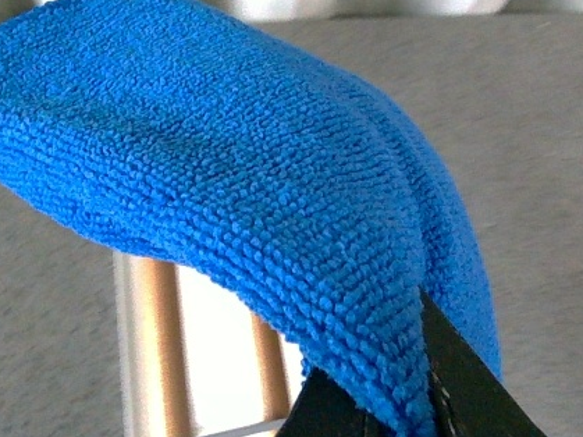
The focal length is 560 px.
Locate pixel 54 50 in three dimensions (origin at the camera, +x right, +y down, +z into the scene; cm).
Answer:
(-5.8, -4.1, 13.7)

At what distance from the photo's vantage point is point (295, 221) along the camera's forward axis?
0.08 metres

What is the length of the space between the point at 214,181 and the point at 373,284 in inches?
1.21

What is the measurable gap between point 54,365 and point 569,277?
34.4 centimetres

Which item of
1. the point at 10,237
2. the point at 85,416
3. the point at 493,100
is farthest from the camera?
the point at 493,100

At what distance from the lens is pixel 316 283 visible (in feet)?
0.24

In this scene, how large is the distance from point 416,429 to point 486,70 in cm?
43.1

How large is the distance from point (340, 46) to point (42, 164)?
0.36 m

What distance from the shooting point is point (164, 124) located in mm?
110

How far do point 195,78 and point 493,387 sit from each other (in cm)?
9.0

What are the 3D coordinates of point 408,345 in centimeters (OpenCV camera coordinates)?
(1.6, 1.7, 7.4)

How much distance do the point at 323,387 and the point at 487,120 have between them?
1.315 feet

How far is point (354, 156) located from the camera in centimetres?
10.5

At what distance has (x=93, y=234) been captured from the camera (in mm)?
119

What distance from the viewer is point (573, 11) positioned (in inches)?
18.92

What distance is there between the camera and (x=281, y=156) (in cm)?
9.9

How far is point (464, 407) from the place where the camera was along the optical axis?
6.8cm

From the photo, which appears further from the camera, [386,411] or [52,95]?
[52,95]

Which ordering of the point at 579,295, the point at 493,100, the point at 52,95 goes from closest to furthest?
the point at 52,95 < the point at 579,295 < the point at 493,100

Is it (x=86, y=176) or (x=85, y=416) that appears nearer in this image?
(x=86, y=176)

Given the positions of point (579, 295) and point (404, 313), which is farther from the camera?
point (579, 295)

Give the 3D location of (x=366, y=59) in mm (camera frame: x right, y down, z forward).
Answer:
(61, -128, 437)

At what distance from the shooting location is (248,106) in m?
0.12
